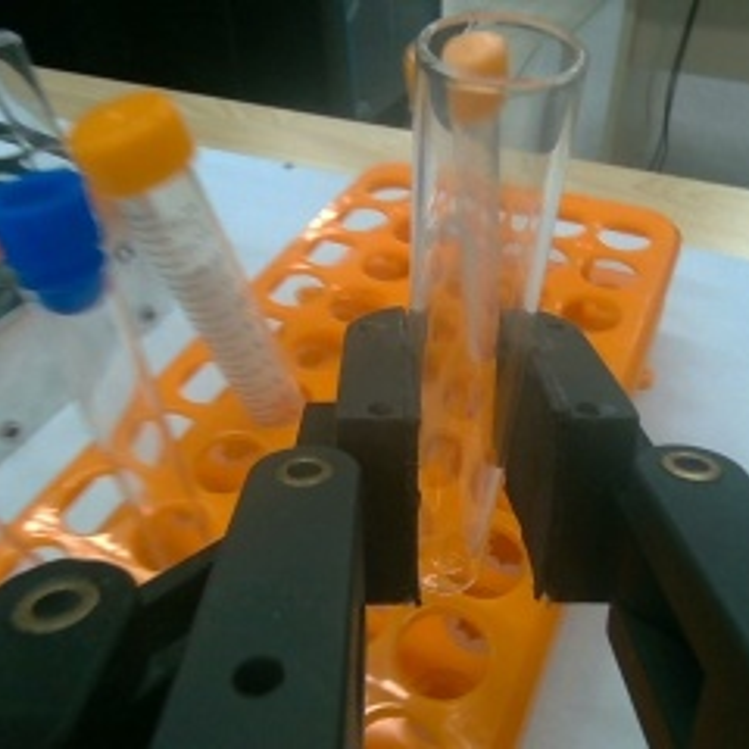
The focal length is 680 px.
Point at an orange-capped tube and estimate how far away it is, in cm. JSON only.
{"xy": [129, 138], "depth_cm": 11.8}
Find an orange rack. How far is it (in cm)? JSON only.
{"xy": [457, 650], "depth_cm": 13.5}
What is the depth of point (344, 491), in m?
0.068
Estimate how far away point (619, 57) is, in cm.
137.5
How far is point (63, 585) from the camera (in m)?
0.062
